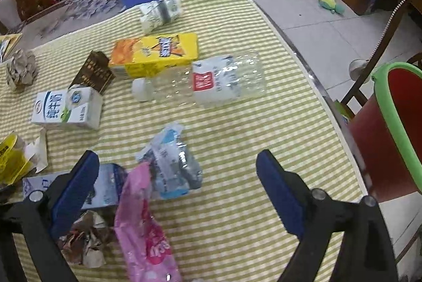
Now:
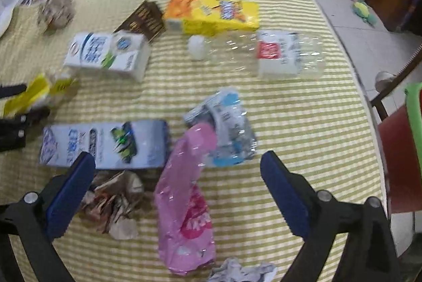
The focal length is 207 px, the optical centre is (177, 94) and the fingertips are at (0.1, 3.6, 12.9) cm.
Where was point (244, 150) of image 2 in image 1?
[188, 181]
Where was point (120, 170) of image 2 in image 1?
[84, 210]
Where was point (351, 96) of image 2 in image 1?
[308, 102]
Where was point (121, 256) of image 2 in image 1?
out of view
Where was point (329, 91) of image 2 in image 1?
[283, 103]
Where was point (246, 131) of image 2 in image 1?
[189, 163]
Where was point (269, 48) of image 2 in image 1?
[203, 79]
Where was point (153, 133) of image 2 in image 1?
[107, 176]
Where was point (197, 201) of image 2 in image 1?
[155, 231]
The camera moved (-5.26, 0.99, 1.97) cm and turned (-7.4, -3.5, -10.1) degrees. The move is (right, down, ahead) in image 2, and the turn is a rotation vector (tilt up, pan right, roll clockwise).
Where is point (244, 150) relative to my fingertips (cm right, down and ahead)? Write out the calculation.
Match in image 1: (188, 181)
Lens distortion: too large to triangulate
Depth by eye ≈ 18.1 cm
Right of the camera ≈ 6.3 cm
Down from the camera ≈ 5.2 cm
From the fingertips = (right, down, depth) - fingertips = (6.3, 5.2, 18.1) - (0.1, 3.6, 12.9) = (6.2, 1.6, 5.2) cm
Between the fingers? no
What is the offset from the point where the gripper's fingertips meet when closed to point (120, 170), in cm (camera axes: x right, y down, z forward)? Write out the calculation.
Match in image 1: (84, 210)
Lens distortion: too large to triangulate
Depth by eye ≈ 18.1 cm
Right of the camera ≈ -5.4 cm
Down from the camera ≈ 7.1 cm
From the fingertips = (right, down, depth) - fingertips = (-5.4, 7.1, 18.1) - (0.1, 3.6, 12.9) = (-5.5, 3.5, 5.2) cm
Between the fingers? no
